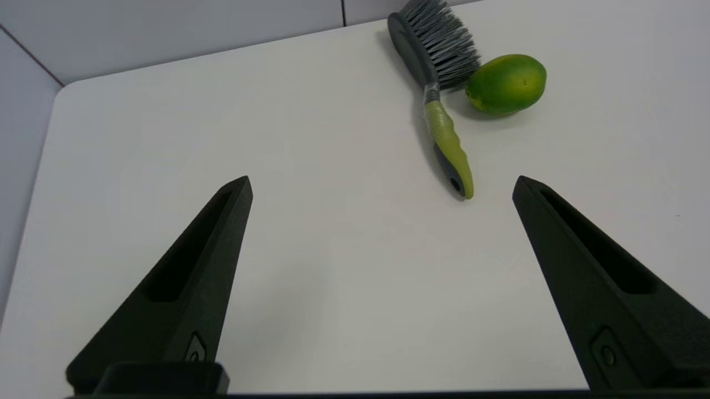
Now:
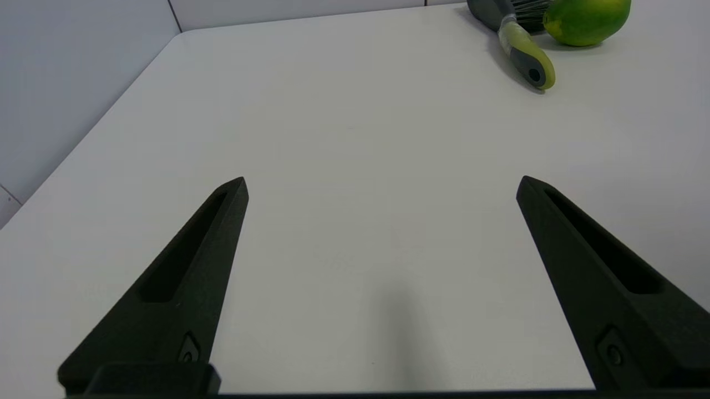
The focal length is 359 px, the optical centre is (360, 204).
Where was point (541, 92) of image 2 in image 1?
[462, 199]
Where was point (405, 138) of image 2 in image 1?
[342, 280]
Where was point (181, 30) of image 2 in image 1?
[61, 84]
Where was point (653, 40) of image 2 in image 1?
[567, 96]
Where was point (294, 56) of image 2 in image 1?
[211, 136]
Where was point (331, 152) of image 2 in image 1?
[276, 308]
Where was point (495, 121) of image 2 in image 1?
[422, 246]
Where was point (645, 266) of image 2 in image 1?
on the gripper
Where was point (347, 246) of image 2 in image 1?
out of view
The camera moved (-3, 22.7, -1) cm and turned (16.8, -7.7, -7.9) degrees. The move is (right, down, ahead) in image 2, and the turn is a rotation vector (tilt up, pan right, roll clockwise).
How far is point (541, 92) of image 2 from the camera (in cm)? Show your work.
Same point in image 1: (462, 199)
Lens distortion: small
Corrected for the turn = (462, 199) rotated by (-16.8, 7.7, 7.9) degrees = (515, 329)
Shift in y = 329 - 92 = 237 px
Pixels from centre = 329 - 204 = 125 px
Depth = (focal length · move down - pixels from centre · move ahead) / shift = (359 · 22.7 - 125 · (-1)) / 237 = (8149.3 - (-125)) / 237 = 8274.3 / 237 = 34.9 cm
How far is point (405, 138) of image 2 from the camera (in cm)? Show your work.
Same point in image 1: (342, 280)
Lens distortion: small
Corrected for the turn = (342, 280) rotated by (-16.8, 7.7, 7.9) degrees = (372, 401)
Shift in y = 401 - 138 = 263 px
Pixels from centre = 401 - 204 = 197 px
Depth = (focal length · move down - pixels from centre · move ahead) / shift = (359 · 22.7 - 197 · (-1)) / 263 = (8149.3 - (-197)) / 263 = 8346.3 / 263 = 31.7 cm
